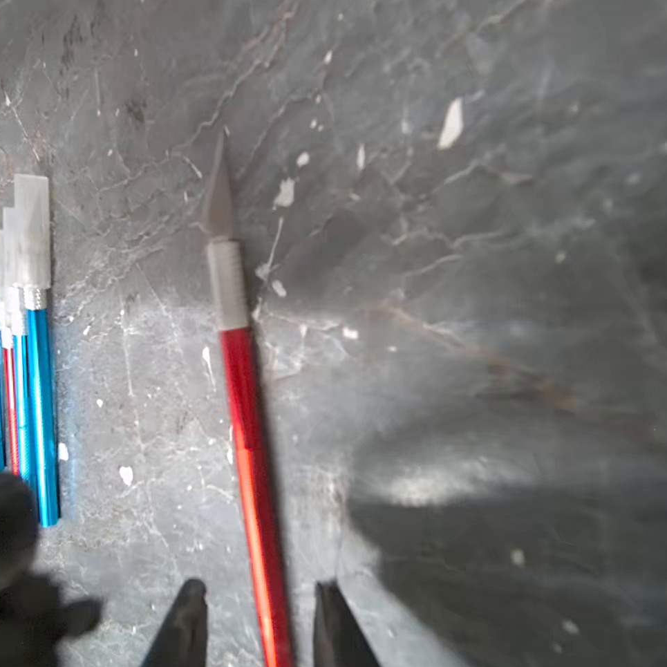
<question>Toward the bare red carving knife located at (250, 424): must the translucent greyish plastic protective caps located at (32, 224) shift left or right in the frame?</question>
<answer>right</answer>
<question>Which way, closer to the camera or farther from it, must the translucent greyish plastic protective caps located at (32, 224) be carried to arrive at the bare red carving knife located at (250, 424)?</question>
<answer>closer</answer>
<question>quick one: in the image, would the bare red carving knife located at (250, 424) go down or up to get to the translucent greyish plastic protective caps located at (32, 224)?</question>
<answer>up</answer>
